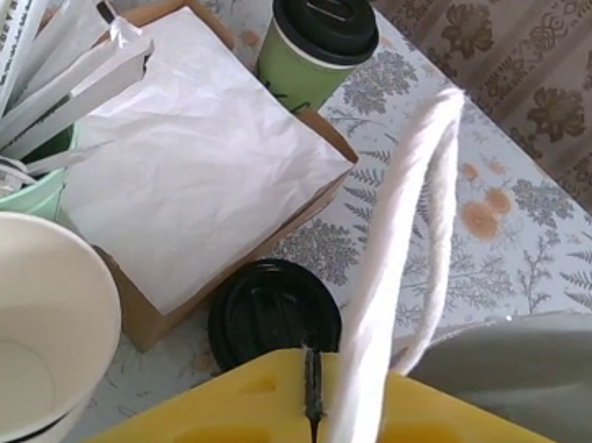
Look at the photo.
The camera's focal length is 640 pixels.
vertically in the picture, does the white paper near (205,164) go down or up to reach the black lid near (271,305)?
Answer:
down
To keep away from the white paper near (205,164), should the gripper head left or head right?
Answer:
right
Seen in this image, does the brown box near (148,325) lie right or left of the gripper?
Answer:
left
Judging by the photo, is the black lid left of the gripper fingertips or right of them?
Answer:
left
